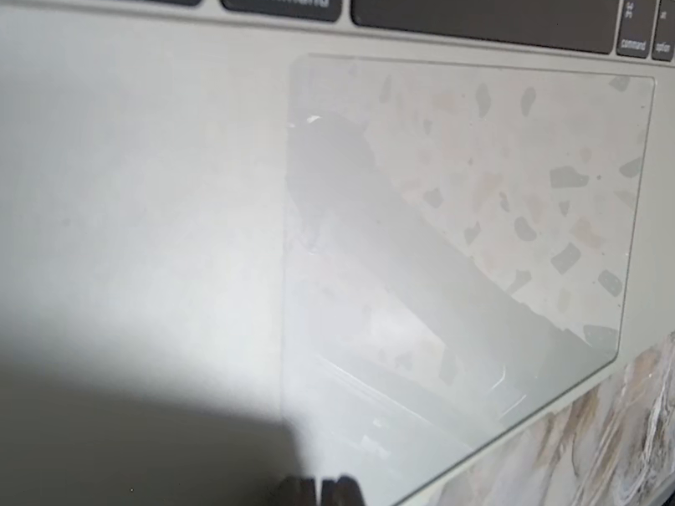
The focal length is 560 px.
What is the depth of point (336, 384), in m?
0.103
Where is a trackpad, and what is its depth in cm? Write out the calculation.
Position in the image: (465, 176)
Edge pixels: (447, 469), (472, 66)
Apparent size = √((472 − 447)² + (469 − 66)²) = 404 px
True size ≈ 8.7 cm
Depth = focal length × true size ÷ apparent size = 560 × 8.7 ÷ 404 = 12.1 cm
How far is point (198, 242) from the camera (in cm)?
7.9
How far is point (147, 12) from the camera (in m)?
0.068
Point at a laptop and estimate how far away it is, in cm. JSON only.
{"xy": [153, 30], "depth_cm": 6.9}
